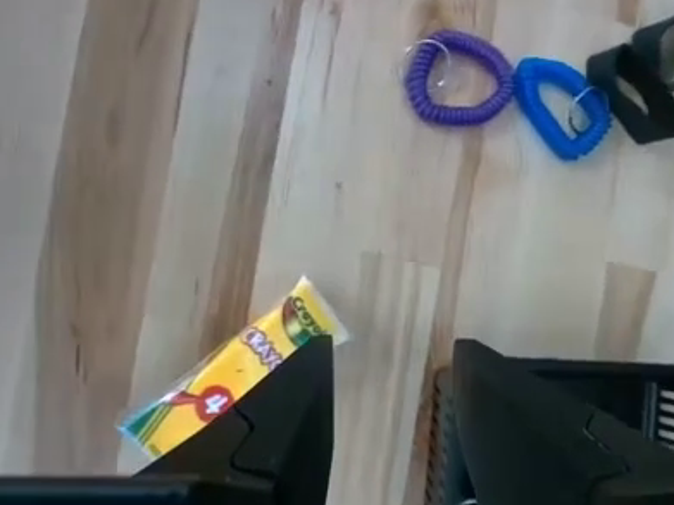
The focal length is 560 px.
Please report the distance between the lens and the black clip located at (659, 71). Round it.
Roughly 11 inches from the viewpoint.
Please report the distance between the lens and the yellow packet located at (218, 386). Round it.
Roughly 9 inches from the viewpoint.
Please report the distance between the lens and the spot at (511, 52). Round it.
Roughly 11 inches from the viewpoint.
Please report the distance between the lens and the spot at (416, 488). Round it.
Roughly 11 inches from the viewpoint.
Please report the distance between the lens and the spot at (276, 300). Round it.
Roughly 10 inches from the viewpoint.
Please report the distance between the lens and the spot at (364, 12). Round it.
Roughly 10 inches from the viewpoint.
